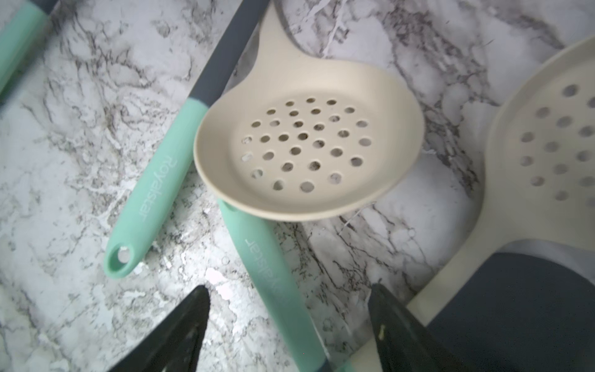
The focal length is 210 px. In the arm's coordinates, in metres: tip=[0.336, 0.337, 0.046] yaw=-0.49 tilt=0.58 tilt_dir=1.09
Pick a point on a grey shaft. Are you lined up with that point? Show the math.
Grey shaft: pixel (207, 90)
Going straight down, the gripper lands at: (291, 290)
Gap right in the image ≈ -0.048 m
Gap up in the image ≈ 0.098 m
Image right, in the arm's axes = (cos(yaw), sin(yaw)) = (cos(-0.49), sin(-0.49)) = (0.882, -0.471)
Image up, in the arm's axes = (-sin(yaw), cos(yaw)) = (0.471, 0.882)
Move = gap right × image right + gap up × image up = -0.048 × (0.882, -0.471) + 0.098 × (0.471, 0.882) = (0.004, 0.109) m
Goal = tip + move = (0.336, 0.337) + (0.004, 0.109) = (0.340, 0.446) m
Distance to move = √(0.004² + 0.109²) = 0.109 m
Lined up (within 0.02 m)? 0.109 ≥ 0.02, so no
